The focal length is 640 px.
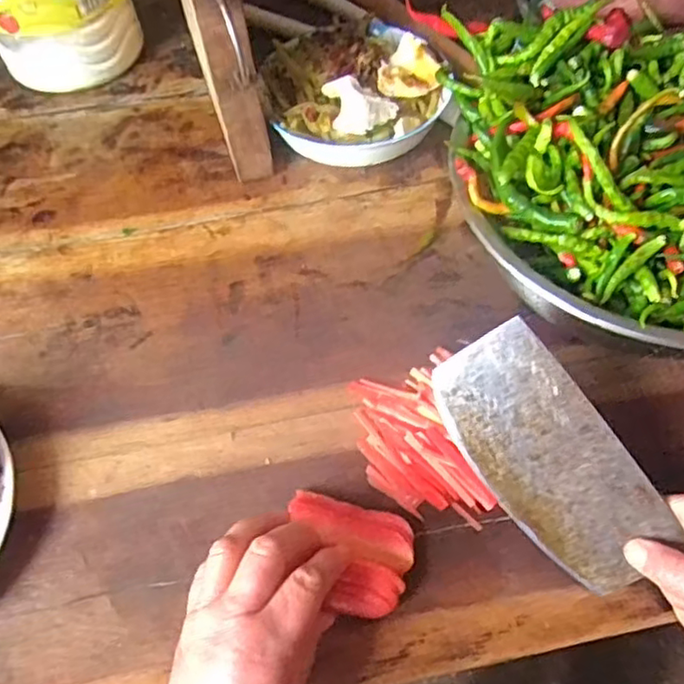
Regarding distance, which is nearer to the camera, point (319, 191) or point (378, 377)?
point (378, 377)

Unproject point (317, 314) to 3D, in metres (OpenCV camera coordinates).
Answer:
(-0.020, -0.022, 0.511)

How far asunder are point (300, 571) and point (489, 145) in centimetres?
30.7

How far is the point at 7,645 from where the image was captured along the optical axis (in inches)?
15.56

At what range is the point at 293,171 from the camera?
608 millimetres

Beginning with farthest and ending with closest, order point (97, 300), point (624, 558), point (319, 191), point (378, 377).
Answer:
point (319, 191) > point (97, 300) > point (378, 377) > point (624, 558)

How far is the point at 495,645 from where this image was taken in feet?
1.269

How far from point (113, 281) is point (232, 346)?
128 millimetres

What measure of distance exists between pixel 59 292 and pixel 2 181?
0.163 metres

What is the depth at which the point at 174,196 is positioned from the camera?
595mm

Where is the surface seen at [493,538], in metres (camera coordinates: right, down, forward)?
(0.098, 0.127, 0.417)

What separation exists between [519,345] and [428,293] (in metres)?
0.149

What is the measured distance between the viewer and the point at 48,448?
459mm

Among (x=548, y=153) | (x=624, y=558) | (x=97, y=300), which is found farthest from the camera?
(x=97, y=300)

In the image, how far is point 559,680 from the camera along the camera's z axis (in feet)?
3.730

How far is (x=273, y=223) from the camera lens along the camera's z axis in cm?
56.4

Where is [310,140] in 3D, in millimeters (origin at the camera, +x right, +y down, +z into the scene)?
(-28, -176, 563)

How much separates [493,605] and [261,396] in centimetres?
21.2

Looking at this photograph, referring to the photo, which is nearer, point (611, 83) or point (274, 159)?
point (611, 83)

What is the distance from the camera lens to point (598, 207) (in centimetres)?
41.6

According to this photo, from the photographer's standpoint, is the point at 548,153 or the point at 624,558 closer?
the point at 624,558

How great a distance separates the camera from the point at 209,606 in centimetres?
33.8

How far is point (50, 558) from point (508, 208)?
14.96 inches
